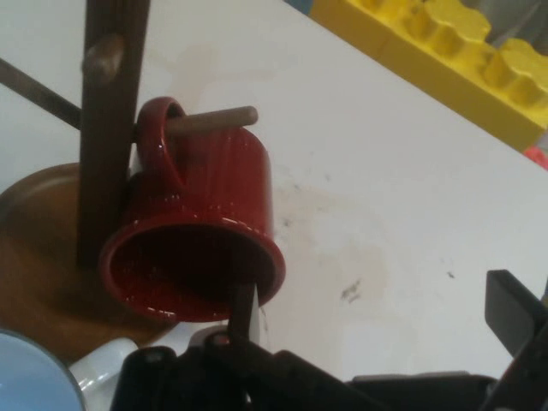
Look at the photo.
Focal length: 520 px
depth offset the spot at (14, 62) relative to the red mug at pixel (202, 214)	7.7 in.
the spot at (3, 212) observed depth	13.9 in.
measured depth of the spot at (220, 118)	10.0 in.
